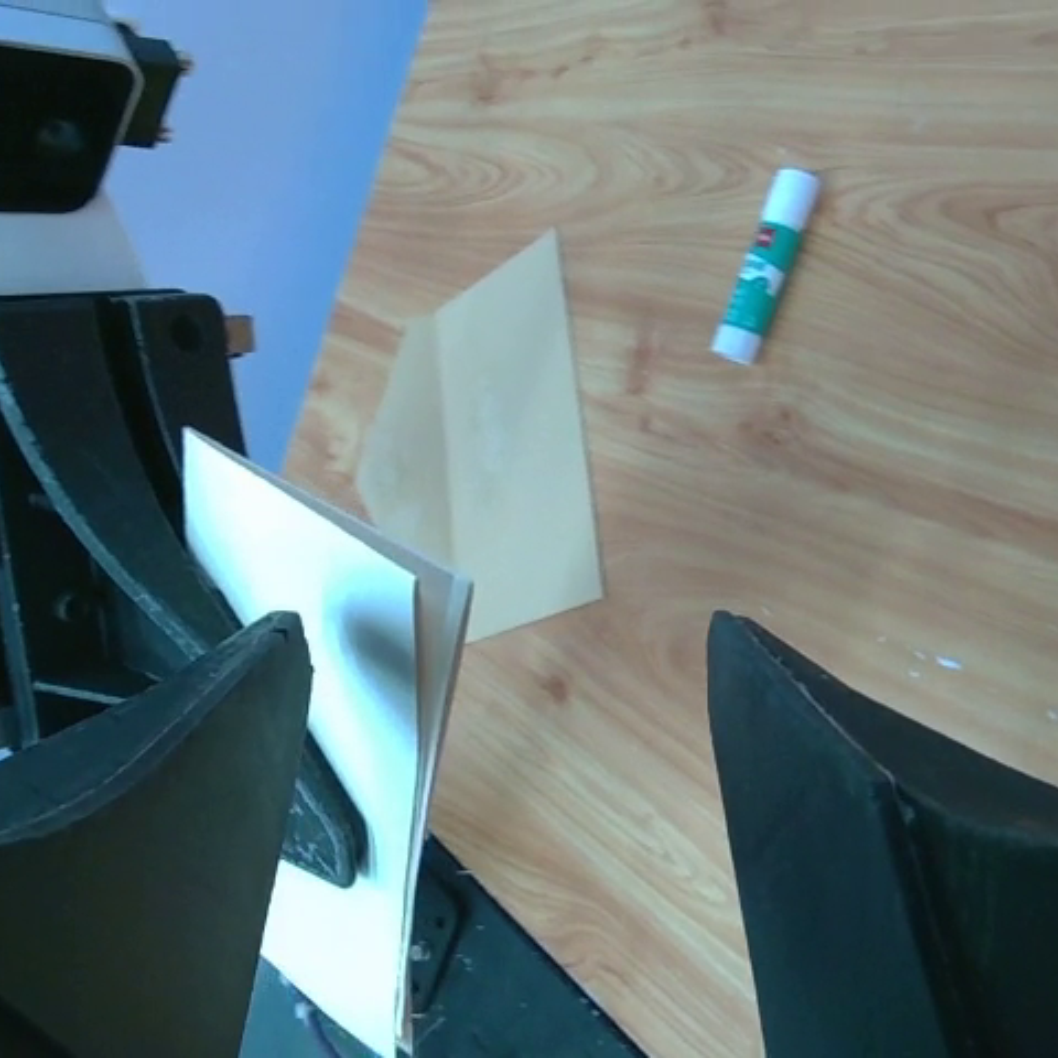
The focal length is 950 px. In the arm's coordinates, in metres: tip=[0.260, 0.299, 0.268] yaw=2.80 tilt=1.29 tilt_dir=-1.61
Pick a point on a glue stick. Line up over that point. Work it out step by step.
Glue stick: pixel (799, 186)
Spot straight below the gripper: (468, 638)
Offset right in the picture: about -0.056 m, after correcting for the viewing angle (in raw pixels, the point is right of the landing spot)
Offset up in the picture: about 0.229 m
Picture right, in the arm's axes = (cos(yaw), sin(yaw)) = (cos(2.80), sin(2.80)) = (-0.942, 0.335)
Picture up, in the arm's axes = (-sin(yaw), cos(yaw)) = (-0.335, -0.942)
Move = offset right * picture right + offset up * picture up = -0.056 * (-0.942, 0.335) + 0.229 * (-0.335, -0.942) = (-0.024, -0.234) m
New position = tip + move = (0.260, 0.299) + (-0.024, -0.234) = (0.236, 0.065) m
Distance to move = sqrt((-0.024)^2 + (-0.234)^2) = 0.235 m
Lined up before the move (within 0.02 m)? 0.235 >= 0.02, so no
